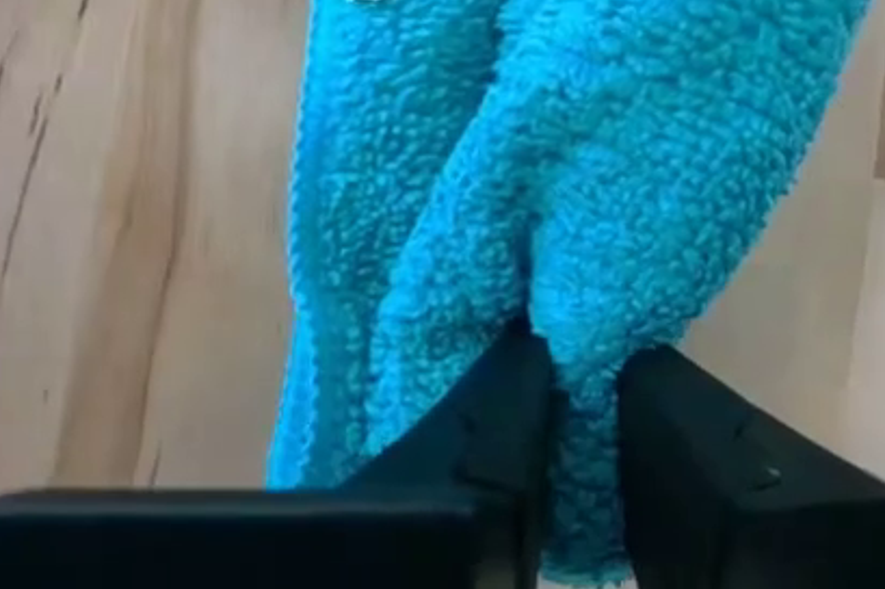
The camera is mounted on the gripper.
Operator: Under 0.34 inches from my fingertips to the teal roll at pixel x=570, y=323?
Robot: No
